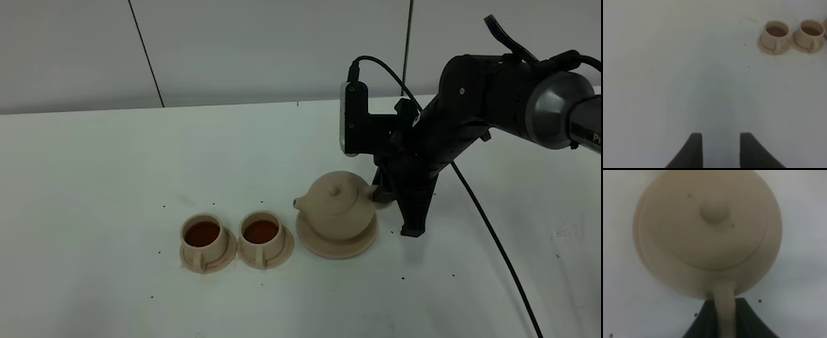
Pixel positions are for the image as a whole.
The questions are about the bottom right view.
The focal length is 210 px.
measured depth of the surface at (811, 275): 23.5 centimeters
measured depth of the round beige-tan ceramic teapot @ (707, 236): 18.6 centimeters
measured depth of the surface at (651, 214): 18.3 centimeters
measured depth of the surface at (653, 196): 18.4 centimeters
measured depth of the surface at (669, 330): 19.3 centimeters
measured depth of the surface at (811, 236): 23.6 centimeters
